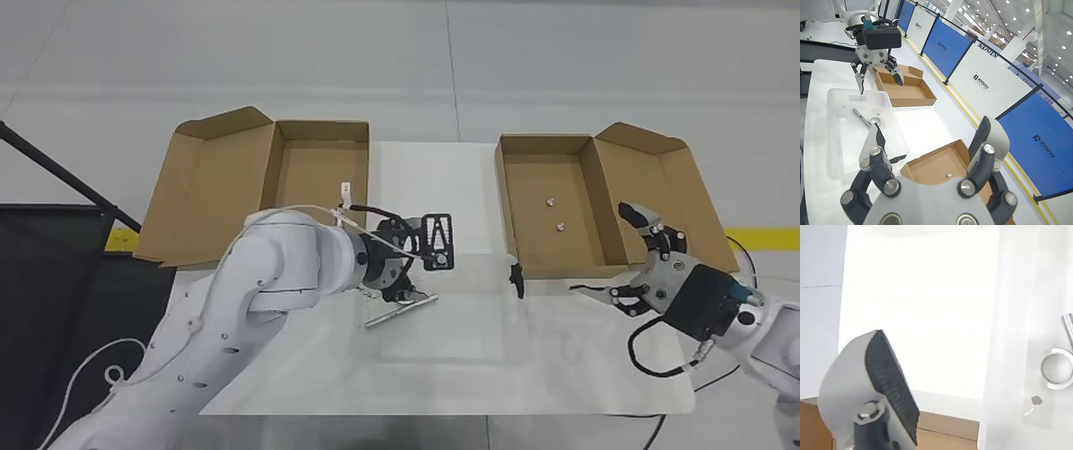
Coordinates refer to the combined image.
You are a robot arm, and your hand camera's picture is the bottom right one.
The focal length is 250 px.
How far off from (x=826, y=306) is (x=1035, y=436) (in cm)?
136.0

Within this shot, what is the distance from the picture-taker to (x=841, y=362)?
0.355 ft

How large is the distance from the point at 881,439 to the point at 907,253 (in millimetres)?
359

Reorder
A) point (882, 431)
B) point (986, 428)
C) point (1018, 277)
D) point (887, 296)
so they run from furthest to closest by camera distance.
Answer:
point (887, 296) > point (1018, 277) > point (986, 428) > point (882, 431)

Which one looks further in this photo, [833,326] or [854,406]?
[833,326]

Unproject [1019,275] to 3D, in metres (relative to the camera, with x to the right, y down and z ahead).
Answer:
(0.101, -0.077, 0.300)

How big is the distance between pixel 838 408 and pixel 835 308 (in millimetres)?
1391

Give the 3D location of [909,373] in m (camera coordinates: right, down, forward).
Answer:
(-0.040, 0.055, 0.398)

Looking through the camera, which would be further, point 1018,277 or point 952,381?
point 952,381

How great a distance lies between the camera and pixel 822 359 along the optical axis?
1438 millimetres

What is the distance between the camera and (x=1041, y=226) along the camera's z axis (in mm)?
293

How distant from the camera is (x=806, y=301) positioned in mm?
1530

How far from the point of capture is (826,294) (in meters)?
1.44

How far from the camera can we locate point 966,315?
347mm

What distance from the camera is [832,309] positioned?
1412 mm

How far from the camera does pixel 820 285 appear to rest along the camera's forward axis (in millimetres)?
1470

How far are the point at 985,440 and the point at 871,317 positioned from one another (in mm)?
283
